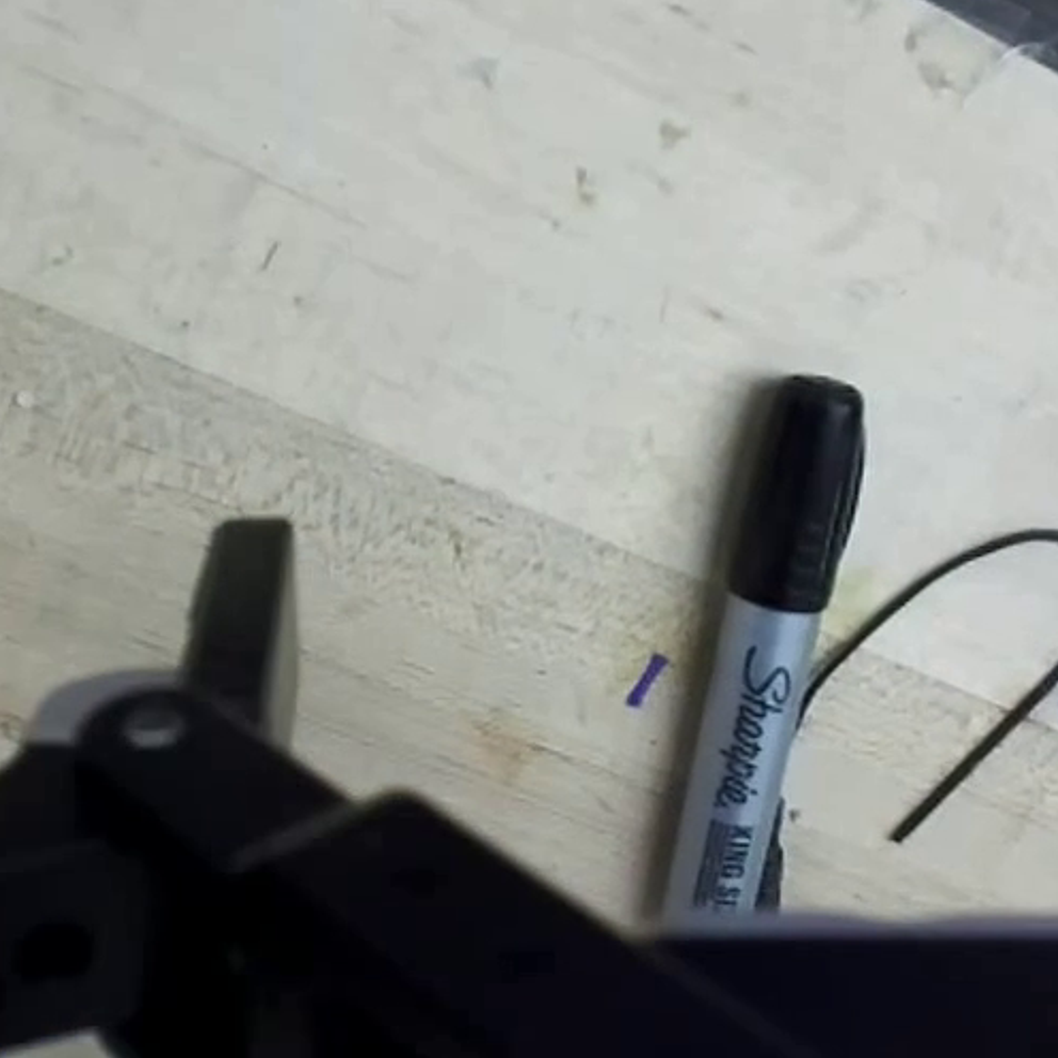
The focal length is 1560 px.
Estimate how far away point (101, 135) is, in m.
0.315
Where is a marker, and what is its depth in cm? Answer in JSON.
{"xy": [754, 713], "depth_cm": 35.1}
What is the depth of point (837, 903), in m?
0.392
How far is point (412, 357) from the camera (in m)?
0.338
